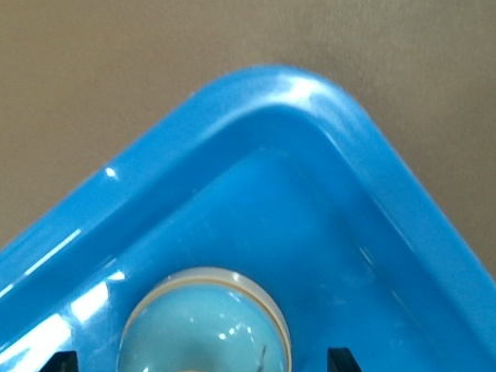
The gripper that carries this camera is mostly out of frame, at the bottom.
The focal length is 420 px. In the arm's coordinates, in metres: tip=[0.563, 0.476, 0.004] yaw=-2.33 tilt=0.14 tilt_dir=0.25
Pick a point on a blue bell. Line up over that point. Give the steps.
Blue bell: at (204, 369)
Spot straight below the gripper: (203, 357)
Gap right in the picture ≈ 0.006 m
Gap up in the picture ≈ 0.010 m (measured parallel to the ground, though from here the point appears below the landing spot)
Picture right, in the arm's axes = (cos(yaw), sin(yaw)) = (cos(-2.33), sin(-2.33)) = (-0.688, -0.725)
Picture up, in the arm's axes = (-sin(yaw), cos(yaw)) = (0.725, -0.688)
Move = gap right × picture right + gap up × picture up = 0.006 × (-0.688, -0.725) + 0.010 × (0.725, -0.688) = (0.003, -0.011) m
Target = tip + move = (0.563, 0.476) + (0.003, -0.011) = (0.566, 0.465) m
Length of the move = √(0.003² + (-0.011)²) = 0.011 m
Lined up to begin with (within 0.02 m)? 0.011 < 0.02, so yes
